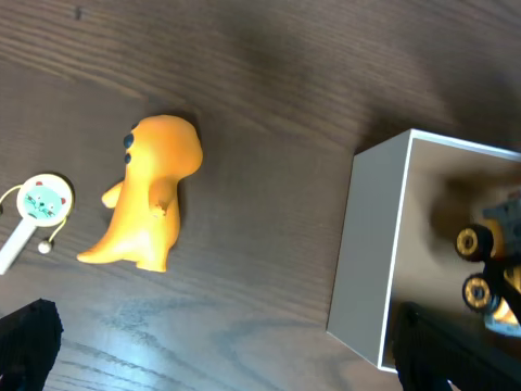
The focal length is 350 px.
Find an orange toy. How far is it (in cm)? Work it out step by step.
Position in the image: (164, 156)
Opposite edges: (123, 259), (175, 117)
Size in pixels = √((175 − 123)² + (259 − 117)²) = 151 px
True size ≈ 12.9 cm
Depth = focal length × true size ÷ size in pixels = 350 × 12.9 ÷ 151 = 29.9 cm
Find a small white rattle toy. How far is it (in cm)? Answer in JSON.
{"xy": [46, 193], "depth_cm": 33.6}
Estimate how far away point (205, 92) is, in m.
0.37
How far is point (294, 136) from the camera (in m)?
0.37
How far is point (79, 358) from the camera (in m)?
0.33
